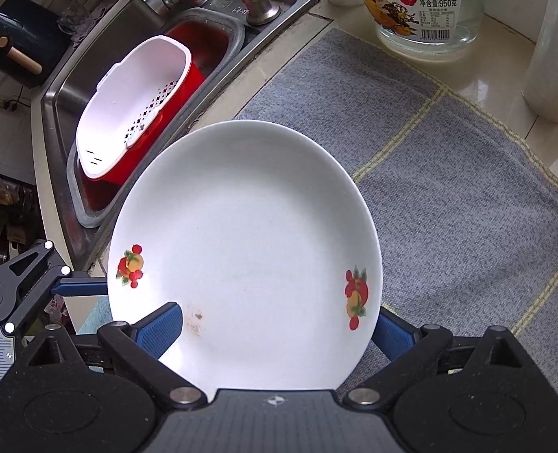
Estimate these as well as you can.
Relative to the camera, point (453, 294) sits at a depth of 157 millimetres.
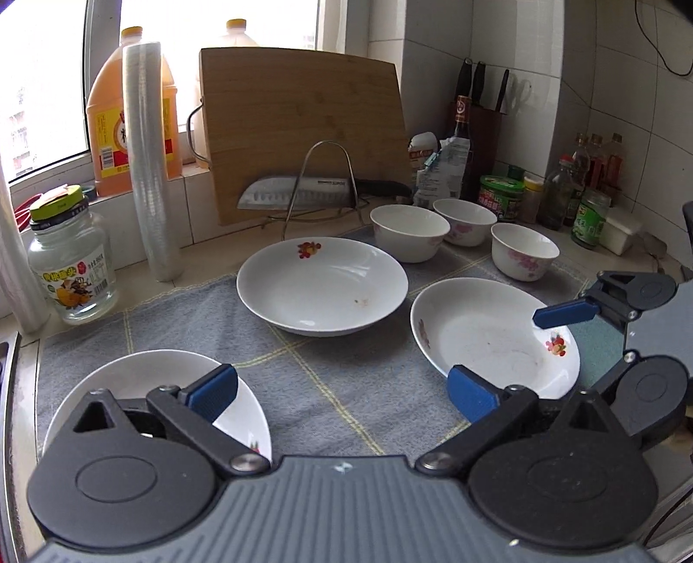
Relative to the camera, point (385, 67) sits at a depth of 479 millimetres.
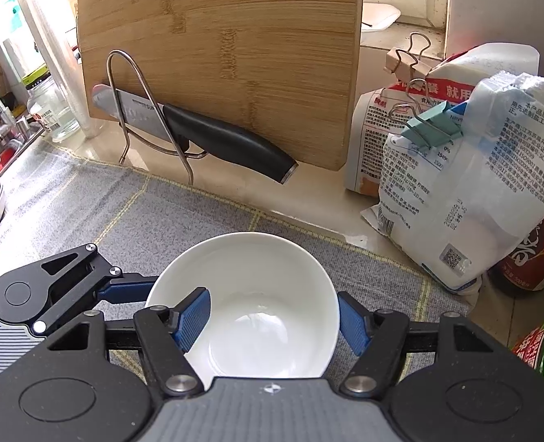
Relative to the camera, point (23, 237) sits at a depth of 309 millimetres.
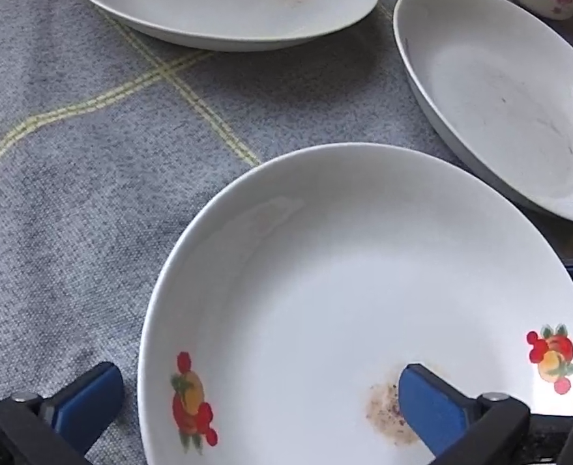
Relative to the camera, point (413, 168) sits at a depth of 190 millimetres.
